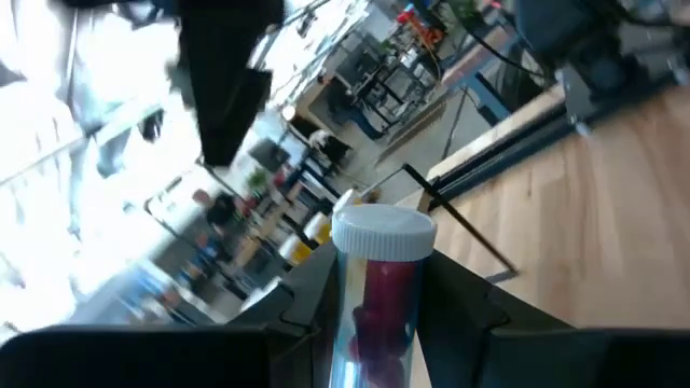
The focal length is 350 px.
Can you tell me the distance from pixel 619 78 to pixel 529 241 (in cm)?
23.6

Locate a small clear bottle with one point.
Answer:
(380, 282)

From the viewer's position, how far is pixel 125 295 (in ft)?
12.653

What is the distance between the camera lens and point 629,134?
39.8 centimetres

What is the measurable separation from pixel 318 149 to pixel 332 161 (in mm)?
267

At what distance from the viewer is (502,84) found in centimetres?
168.2

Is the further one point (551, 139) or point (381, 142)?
point (381, 142)

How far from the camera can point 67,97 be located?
318.7 cm

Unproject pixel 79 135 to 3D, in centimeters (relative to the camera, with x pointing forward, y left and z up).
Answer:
(341.7, 265.1, 60.8)

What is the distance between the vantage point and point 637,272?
28.1 cm

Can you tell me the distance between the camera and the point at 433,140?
3.659 m

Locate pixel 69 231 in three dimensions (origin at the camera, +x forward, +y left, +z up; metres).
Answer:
(3.699, 2.973, -0.369)

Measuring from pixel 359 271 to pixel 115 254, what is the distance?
15.112 ft

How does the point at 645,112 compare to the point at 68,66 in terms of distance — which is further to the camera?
the point at 68,66

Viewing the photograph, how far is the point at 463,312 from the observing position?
6.7 cm

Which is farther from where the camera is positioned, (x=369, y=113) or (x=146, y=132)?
(x=369, y=113)

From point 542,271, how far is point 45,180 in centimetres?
456.9

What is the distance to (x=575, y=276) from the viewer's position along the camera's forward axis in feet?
1.063
